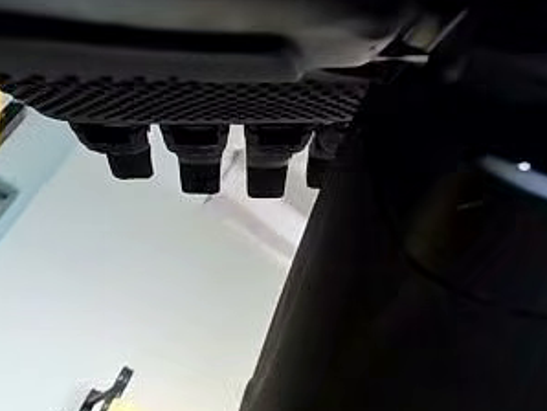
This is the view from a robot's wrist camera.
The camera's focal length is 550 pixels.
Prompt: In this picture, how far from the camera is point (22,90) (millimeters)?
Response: 81 mm.

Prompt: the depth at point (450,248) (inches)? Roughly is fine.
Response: I'd estimate 3 in.

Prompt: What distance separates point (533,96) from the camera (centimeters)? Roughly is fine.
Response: 6 cm.

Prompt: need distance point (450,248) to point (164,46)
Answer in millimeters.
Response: Just about 42 mm.

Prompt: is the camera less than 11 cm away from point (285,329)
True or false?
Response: true

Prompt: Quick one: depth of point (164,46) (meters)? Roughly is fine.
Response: I'd say 0.07 m.

